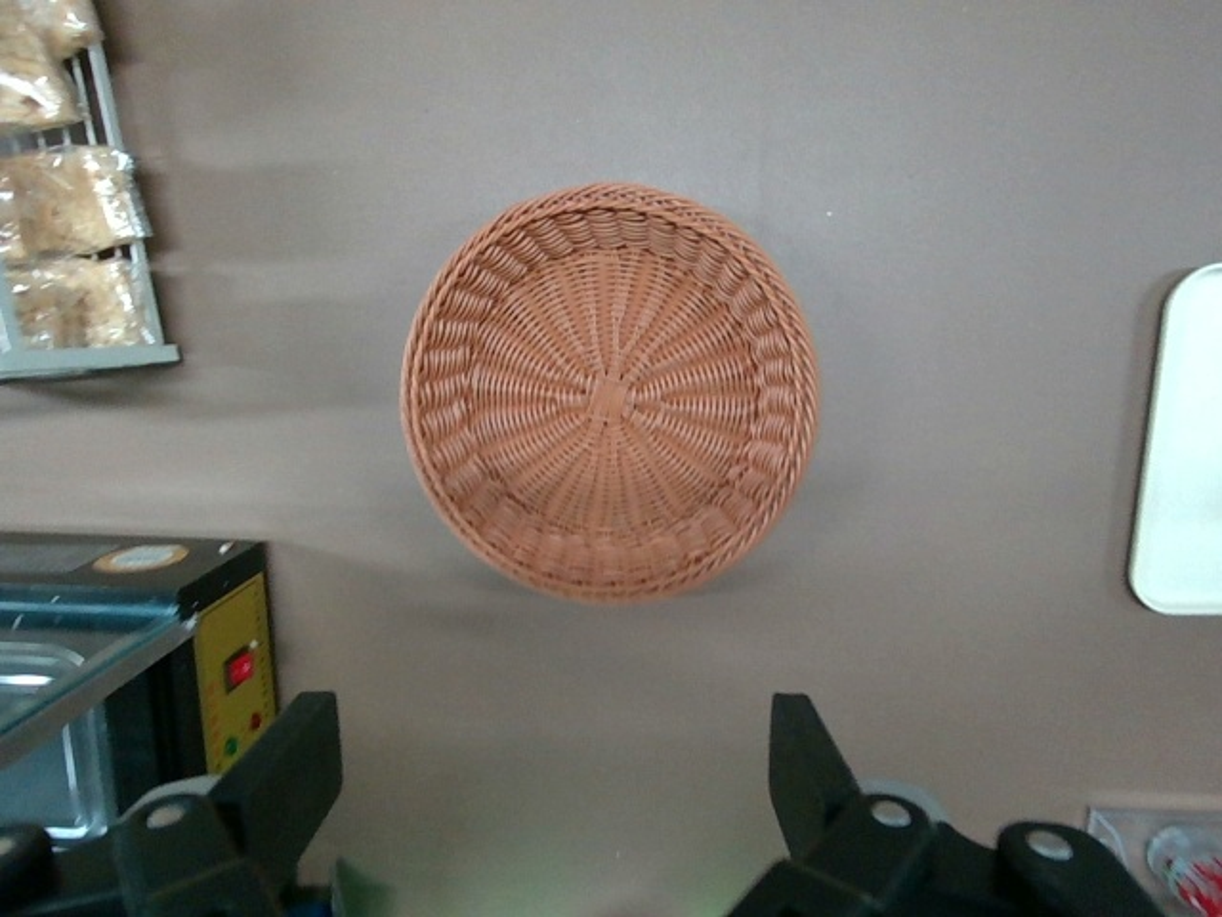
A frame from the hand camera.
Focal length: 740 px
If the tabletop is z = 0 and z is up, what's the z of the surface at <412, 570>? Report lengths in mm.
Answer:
Relative to the tabletop, the height of the surface at <412, 570> is 0 mm.
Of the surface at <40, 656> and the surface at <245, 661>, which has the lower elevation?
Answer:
Of the surface at <40, 656> and the surface at <245, 661>, the surface at <245, 661> is lower.
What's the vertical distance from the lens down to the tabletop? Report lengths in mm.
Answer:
The camera is 571 mm above the tabletop.
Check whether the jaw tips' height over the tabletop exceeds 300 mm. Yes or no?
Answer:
yes
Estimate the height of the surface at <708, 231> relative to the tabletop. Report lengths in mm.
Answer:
Measured up from the tabletop, the surface at <708, 231> is at 56 mm.
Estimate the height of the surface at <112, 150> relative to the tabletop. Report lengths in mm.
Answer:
Relative to the tabletop, the height of the surface at <112, 150> is 29 mm.
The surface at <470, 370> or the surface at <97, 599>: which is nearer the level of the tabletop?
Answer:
The one that's lower is the surface at <470, 370>.
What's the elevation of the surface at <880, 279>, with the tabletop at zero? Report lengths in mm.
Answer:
Relative to the tabletop, the height of the surface at <880, 279> is 0 mm.
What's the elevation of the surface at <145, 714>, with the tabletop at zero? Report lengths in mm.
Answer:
The surface at <145, 714> is 135 mm above the tabletop.
